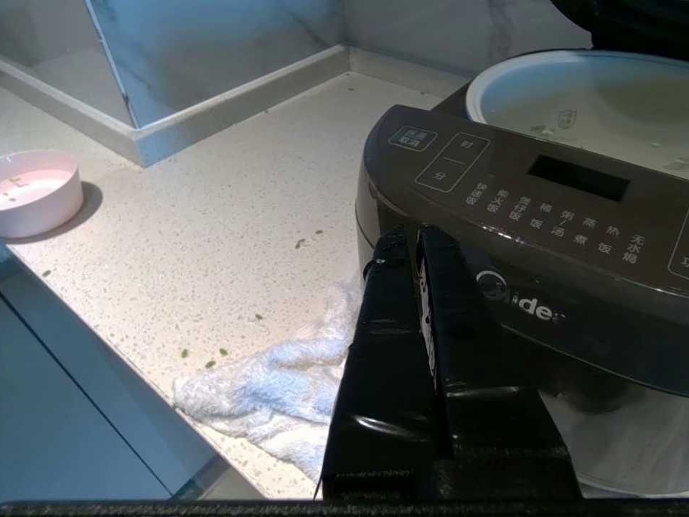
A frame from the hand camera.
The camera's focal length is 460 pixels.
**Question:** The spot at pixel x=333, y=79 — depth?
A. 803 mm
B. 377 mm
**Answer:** A. 803 mm

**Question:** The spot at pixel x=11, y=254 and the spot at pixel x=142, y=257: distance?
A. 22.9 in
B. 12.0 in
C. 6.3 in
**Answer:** C. 6.3 in

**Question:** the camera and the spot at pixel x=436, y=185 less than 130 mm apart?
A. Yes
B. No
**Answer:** B. No

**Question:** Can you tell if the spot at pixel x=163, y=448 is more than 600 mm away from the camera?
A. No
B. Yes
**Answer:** B. Yes

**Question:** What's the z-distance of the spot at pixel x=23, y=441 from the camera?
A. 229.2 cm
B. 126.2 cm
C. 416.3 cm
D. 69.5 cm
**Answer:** D. 69.5 cm

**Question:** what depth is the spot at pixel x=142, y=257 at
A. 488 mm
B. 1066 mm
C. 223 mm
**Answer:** A. 488 mm

